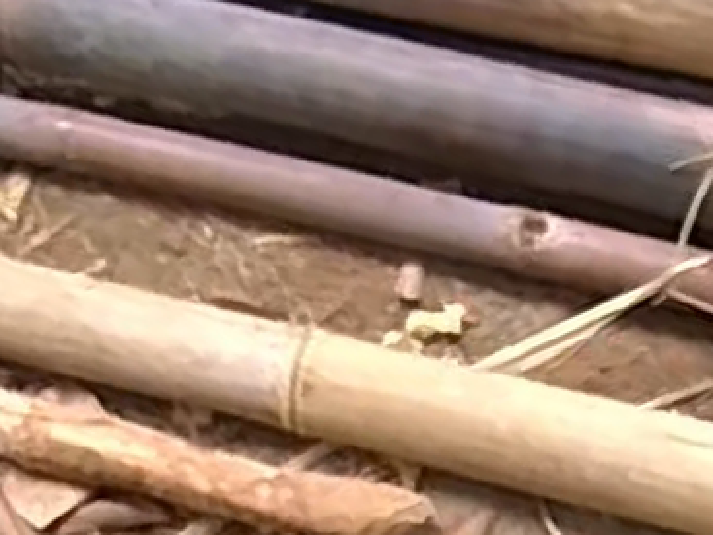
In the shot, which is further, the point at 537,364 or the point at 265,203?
the point at 265,203

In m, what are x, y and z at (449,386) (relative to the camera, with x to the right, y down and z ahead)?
(0.055, 0.070, 0.814)

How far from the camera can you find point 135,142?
0.995 meters

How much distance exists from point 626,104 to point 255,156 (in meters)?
0.261

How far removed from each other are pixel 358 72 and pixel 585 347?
237 mm

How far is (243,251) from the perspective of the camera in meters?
0.979

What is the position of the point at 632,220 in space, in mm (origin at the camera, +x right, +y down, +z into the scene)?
(180, -30, 909)

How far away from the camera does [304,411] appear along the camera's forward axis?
2.746ft

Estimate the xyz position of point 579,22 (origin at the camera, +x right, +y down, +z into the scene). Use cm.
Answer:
(14.8, -16.2, 91.9)

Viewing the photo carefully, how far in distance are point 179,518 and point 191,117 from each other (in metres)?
0.330

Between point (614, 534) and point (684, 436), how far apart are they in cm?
8.7

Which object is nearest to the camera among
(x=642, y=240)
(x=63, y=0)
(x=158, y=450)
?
(x=158, y=450)

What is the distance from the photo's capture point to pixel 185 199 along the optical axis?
99.6 centimetres

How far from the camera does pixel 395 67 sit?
3.062ft

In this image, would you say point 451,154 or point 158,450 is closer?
point 158,450

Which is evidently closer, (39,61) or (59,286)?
(59,286)

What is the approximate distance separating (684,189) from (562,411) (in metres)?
0.186

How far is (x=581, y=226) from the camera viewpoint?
3.010ft

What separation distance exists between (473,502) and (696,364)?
0.185 meters

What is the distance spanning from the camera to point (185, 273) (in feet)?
3.194

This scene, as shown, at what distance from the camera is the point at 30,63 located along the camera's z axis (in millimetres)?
1028

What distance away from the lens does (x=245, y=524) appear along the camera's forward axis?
80.9cm

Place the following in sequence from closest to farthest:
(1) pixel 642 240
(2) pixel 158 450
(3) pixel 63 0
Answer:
(2) pixel 158 450
(1) pixel 642 240
(3) pixel 63 0
